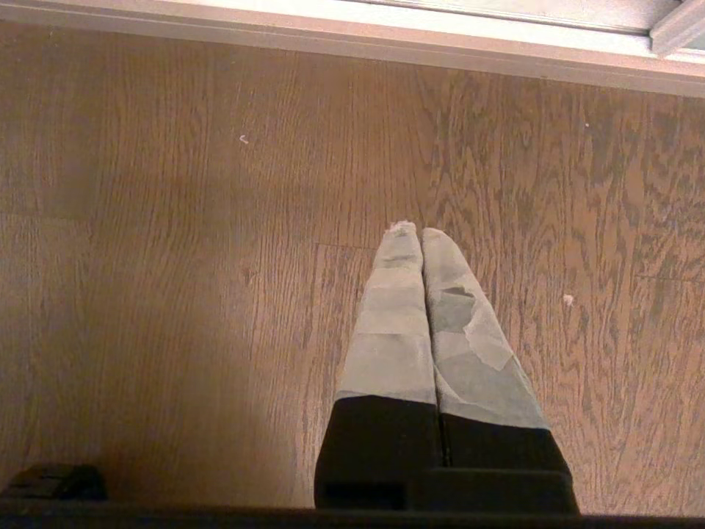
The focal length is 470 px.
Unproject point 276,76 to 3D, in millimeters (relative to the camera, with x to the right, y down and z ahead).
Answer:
(-87, -214, 543)

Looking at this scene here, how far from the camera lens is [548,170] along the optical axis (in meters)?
0.542

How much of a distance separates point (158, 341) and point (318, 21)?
395 mm

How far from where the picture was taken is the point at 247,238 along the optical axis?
1.813 feet

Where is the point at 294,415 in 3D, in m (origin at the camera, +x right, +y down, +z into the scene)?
(-0.068, 0.178, 0.561)

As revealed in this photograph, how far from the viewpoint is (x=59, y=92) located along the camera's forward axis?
0.549m

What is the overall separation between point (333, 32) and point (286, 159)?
144mm

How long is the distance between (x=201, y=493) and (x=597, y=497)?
0.476 metres

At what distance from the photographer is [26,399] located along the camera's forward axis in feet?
1.857

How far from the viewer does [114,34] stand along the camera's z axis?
54.5 centimetres

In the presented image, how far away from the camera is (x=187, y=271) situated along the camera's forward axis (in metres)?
0.555

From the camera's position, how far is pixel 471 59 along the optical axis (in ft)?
1.702

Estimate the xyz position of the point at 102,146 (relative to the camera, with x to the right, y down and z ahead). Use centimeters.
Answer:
(-28.5, -13.5, 55.1)

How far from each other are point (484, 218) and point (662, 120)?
0.240 meters

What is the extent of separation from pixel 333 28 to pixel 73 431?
0.544 meters

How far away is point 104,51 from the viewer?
1.791 feet

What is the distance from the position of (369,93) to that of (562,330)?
0.358 m

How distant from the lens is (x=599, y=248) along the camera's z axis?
54.5 centimetres
